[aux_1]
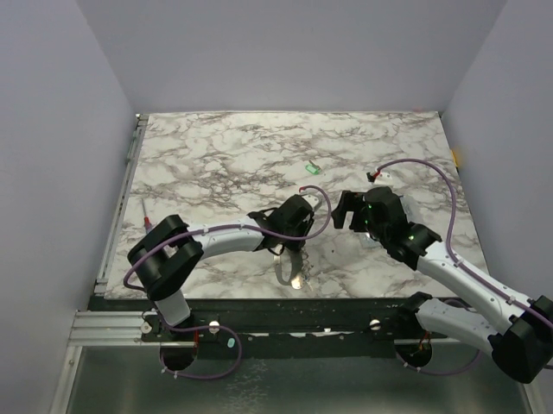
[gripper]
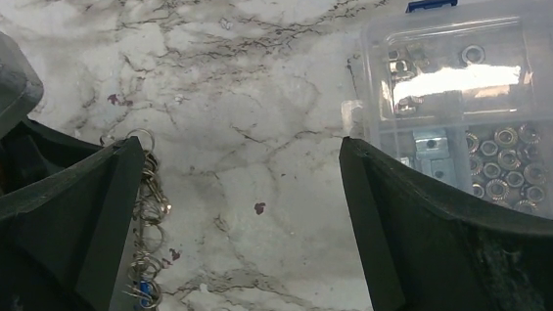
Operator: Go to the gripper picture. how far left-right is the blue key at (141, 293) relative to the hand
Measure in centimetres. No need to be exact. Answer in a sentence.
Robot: Taken left-right from the claw, the blue key at (141, 293) is located 8 centimeters to the left.
